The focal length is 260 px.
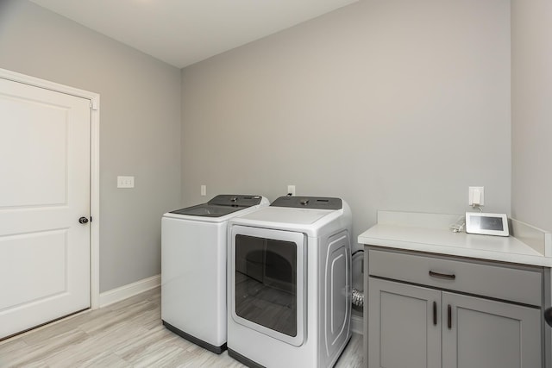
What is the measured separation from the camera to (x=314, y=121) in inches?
88.6

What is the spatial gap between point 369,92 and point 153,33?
2.10 meters

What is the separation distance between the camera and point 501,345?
3.71 ft

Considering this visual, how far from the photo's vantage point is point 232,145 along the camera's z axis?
276 centimetres

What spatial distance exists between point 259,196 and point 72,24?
7.39ft

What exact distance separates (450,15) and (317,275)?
74.9 inches

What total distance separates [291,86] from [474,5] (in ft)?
4.46

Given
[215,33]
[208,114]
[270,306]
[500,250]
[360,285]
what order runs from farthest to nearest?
[208,114] → [215,33] → [360,285] → [270,306] → [500,250]

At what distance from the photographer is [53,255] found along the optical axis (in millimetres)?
2197

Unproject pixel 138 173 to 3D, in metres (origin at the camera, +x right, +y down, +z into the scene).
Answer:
(-1.50, -0.11, 2.79)

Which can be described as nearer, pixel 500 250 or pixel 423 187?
pixel 500 250

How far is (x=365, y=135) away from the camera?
2016 mm

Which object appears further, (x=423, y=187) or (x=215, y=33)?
(x=215, y=33)

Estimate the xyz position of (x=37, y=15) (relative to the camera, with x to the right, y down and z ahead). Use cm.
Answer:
(-192, -136, 206)

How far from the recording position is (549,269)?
1.06 metres

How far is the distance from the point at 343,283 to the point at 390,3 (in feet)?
6.84

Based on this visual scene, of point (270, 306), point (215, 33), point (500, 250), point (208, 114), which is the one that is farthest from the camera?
point (208, 114)

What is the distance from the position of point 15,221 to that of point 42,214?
6.6 inches

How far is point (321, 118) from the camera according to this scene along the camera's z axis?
7.27 ft

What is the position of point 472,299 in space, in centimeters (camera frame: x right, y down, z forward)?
(91, 53, 118)

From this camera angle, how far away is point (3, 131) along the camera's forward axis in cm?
193

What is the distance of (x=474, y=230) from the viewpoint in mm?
1520

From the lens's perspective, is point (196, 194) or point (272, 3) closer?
point (272, 3)
